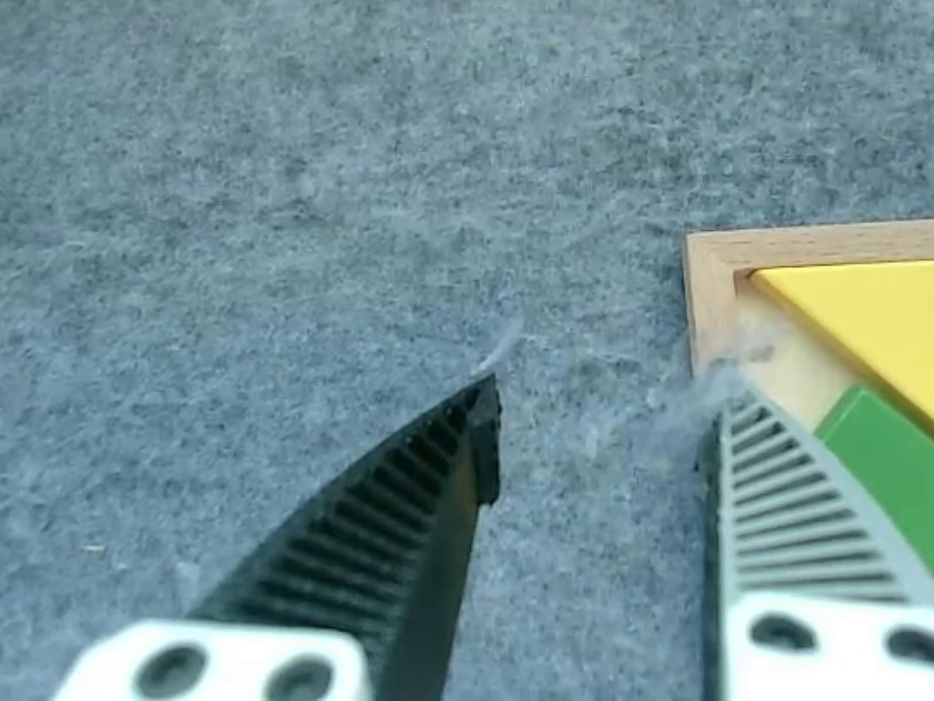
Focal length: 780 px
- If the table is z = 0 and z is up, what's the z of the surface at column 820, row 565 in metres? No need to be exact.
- It's 0.09 meters up.
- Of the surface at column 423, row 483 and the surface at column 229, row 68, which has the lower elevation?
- The surface at column 229, row 68 is lower.
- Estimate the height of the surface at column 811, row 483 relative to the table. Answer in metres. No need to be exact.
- It's 0.08 meters up.
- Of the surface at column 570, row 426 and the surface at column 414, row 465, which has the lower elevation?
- The surface at column 570, row 426 is lower.
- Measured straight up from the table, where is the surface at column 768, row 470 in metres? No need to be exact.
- It's 0.07 meters up.
